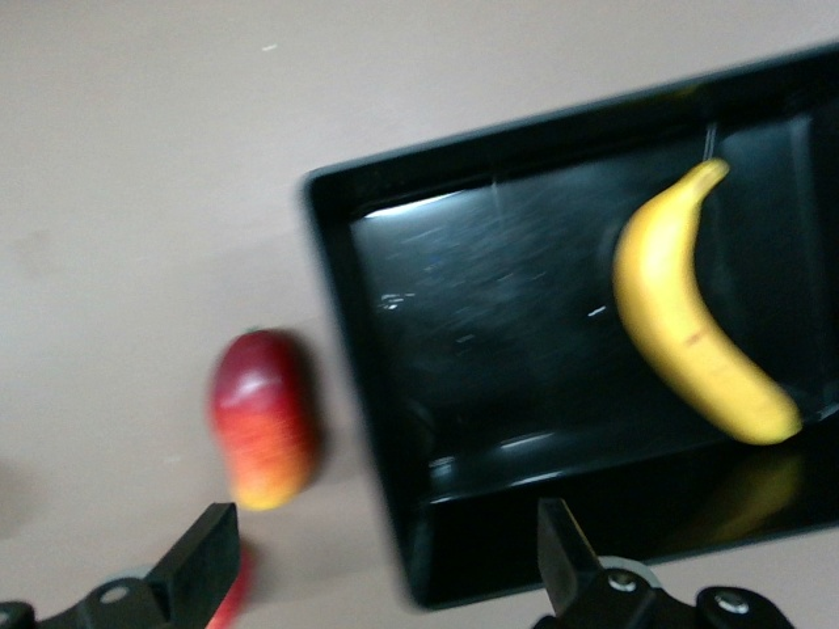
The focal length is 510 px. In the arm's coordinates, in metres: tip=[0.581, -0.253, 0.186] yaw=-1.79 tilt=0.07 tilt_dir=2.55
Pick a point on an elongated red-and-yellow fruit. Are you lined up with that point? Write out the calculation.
Elongated red-and-yellow fruit: at (265, 419)
Spot straight below the gripper: (415, 367)
Gap right in the image ≈ -0.090 m
Gap up in the image ≈ -0.019 m
Image right, in the arm's axes = (cos(yaw), sin(yaw)) = (cos(-1.79), sin(-1.79)) = (-0.217, -0.976)
Image up, in the arm's axes = (-sin(yaw), cos(yaw)) = (0.976, -0.217)
Move = gap right · image right + gap up · image up = -0.090 · (-0.217, -0.976) + (-0.019) · (0.976, -0.217) = (0.001, 0.092) m
Goal = tip + move = (0.581, -0.253) + (0.001, 0.092) = (0.582, -0.161) m
Length of the move = √(0.001² + 0.092²) = 0.092 m
Lined up (within 0.02 m)? 0.092 ≥ 0.02, so no
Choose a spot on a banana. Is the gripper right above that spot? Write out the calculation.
Banana: at (688, 336)
Spot straight below the gripper: (415, 367)
Gap right in the image ≈ 0.171 m
Gap up in the image ≈ 0.026 m
Image right, in the arm's axes = (cos(yaw), sin(yaw)) = (cos(-1.79), sin(-1.79)) = (-0.217, -0.976)
Image up, in the arm's axes = (-sin(yaw), cos(yaw)) = (0.976, -0.217)
Move = gap right · image right + gap up · image up = 0.171 · (-0.217, -0.976) + 0.026 · (0.976, -0.217) = (-0.012, -0.173) m
Goal = tip + move = (0.581, -0.253) + (-0.012, -0.173) = (0.569, -0.426) m
Length of the move = √((-0.012)² + (-0.173)²) = 0.173 m
Lined up (within 0.02 m)? 0.173 ≥ 0.02, so no
